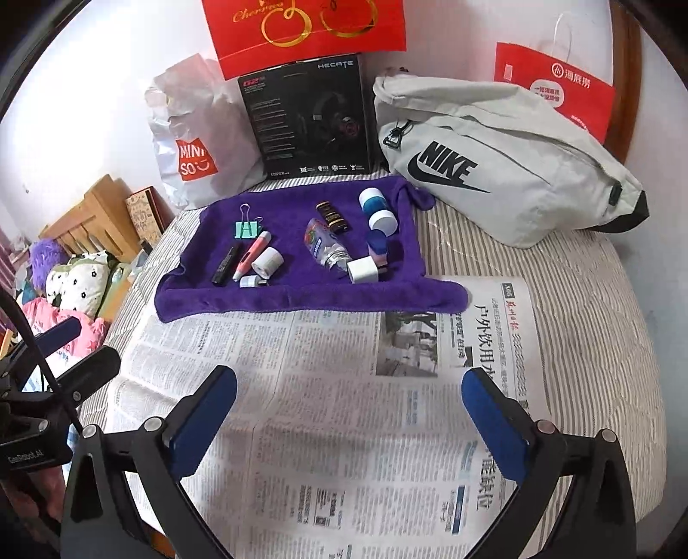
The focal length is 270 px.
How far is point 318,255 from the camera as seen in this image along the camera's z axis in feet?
1.037

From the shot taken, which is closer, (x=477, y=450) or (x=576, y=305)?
(x=477, y=450)

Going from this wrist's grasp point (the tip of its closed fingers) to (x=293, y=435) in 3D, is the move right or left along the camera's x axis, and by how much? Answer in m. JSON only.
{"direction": "left", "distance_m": 0.052}

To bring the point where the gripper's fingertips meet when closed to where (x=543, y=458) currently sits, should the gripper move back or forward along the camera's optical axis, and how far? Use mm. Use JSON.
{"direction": "back", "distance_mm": 82}

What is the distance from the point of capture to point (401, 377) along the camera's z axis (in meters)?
0.239

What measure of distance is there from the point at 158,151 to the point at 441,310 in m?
0.576

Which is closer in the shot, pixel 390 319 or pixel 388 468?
pixel 388 468

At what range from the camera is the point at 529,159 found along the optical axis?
0.741 feet

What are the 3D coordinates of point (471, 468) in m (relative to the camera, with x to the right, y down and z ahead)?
(0.104, 0.151, 0.173)

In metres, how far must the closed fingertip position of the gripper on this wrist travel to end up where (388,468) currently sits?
0.127

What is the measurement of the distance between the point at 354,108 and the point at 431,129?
0.132 meters

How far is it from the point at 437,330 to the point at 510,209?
18.1cm

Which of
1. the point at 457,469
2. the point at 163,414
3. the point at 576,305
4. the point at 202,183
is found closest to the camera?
the point at 457,469

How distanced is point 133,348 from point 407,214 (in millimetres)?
439

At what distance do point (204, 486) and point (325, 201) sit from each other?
0.415m

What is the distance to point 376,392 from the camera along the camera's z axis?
0.766 ft

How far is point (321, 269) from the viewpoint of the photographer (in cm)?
32.7

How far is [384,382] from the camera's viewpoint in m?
0.238

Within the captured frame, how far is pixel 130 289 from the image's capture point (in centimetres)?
37.6

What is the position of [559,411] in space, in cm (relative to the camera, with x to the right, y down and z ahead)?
(21.3, 12.1, 18.4)

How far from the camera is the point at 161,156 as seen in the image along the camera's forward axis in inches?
14.85

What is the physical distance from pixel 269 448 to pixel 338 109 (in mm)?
475

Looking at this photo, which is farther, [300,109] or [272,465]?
[300,109]

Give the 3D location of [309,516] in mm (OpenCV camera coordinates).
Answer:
(-35, 191, 163)

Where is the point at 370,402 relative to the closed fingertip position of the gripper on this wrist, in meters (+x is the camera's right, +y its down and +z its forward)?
(0.018, 0.065, 0.099)

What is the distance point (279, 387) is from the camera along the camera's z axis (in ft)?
0.812

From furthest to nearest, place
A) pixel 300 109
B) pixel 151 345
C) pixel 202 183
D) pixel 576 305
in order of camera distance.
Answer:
pixel 202 183 > pixel 300 109 > pixel 151 345 > pixel 576 305
